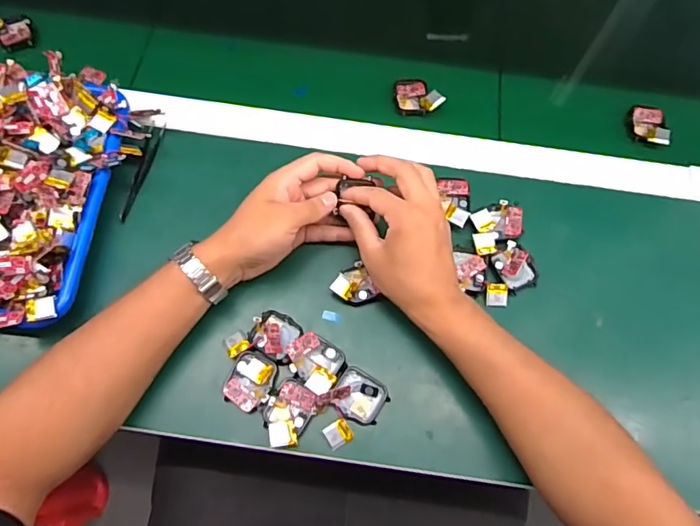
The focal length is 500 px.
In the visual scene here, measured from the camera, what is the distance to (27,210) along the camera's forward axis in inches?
16.80

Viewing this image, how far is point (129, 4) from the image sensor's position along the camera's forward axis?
1.212 m

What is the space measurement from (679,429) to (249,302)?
392 millimetres

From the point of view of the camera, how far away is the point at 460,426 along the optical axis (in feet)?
1.370

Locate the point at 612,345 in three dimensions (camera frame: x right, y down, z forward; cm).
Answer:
(24.3, 7.7, 45.8)

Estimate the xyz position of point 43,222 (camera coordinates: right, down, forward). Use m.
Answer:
(-0.267, -0.035, 0.431)

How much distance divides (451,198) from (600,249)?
0.153 m

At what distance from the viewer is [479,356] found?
386 mm

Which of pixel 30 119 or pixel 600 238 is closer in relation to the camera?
pixel 30 119

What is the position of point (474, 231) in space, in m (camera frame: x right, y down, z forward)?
(0.120, -0.030, 0.475)

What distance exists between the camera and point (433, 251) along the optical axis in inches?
15.64

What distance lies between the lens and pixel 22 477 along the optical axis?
342 mm

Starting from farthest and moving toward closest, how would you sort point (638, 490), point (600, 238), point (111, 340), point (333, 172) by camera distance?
point (600, 238) → point (333, 172) → point (111, 340) → point (638, 490)

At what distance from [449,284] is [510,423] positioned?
0.115m

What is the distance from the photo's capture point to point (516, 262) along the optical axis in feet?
1.515

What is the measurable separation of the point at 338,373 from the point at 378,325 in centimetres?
5.8

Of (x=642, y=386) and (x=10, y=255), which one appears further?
(x=642, y=386)

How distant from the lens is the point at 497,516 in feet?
2.005

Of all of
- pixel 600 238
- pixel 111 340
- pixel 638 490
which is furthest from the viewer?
pixel 600 238

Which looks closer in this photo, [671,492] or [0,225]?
[671,492]

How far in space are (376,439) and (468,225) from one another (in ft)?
0.705

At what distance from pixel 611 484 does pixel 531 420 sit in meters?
0.064

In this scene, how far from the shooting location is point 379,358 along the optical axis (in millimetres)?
444
